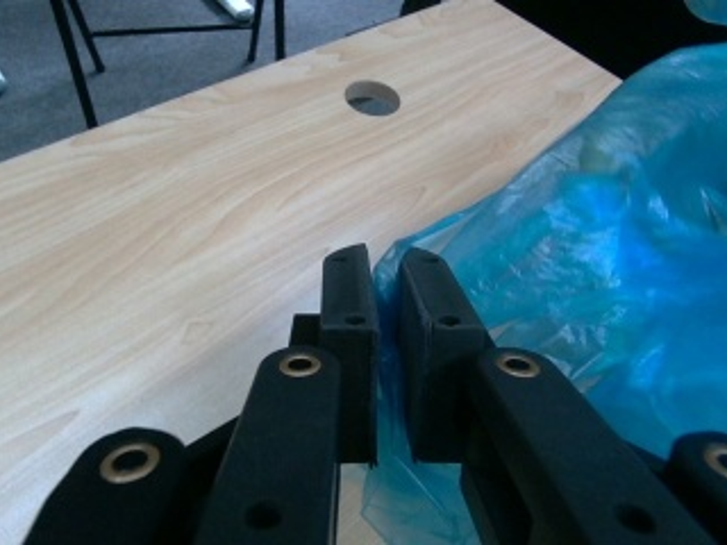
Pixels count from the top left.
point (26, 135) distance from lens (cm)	114.1
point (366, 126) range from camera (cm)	41.3
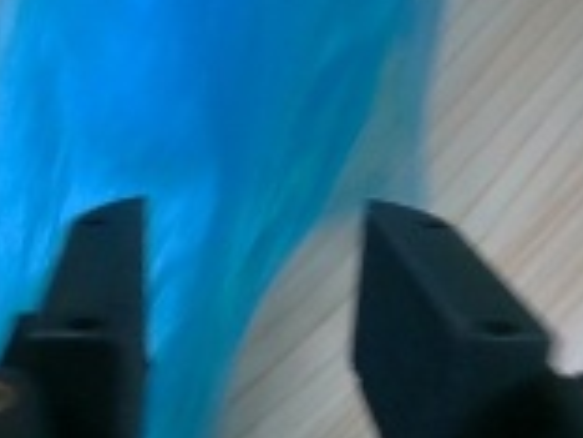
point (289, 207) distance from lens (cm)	15.8
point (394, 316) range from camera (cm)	9.2
